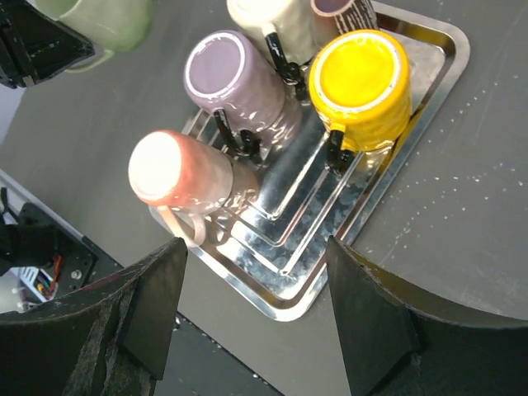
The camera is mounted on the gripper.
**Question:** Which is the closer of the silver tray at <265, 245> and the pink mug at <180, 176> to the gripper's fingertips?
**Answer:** pink mug

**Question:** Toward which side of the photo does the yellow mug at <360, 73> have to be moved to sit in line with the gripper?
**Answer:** left

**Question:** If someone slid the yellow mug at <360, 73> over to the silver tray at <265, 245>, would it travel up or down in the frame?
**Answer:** down

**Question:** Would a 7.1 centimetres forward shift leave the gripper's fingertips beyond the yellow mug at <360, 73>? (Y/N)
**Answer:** N

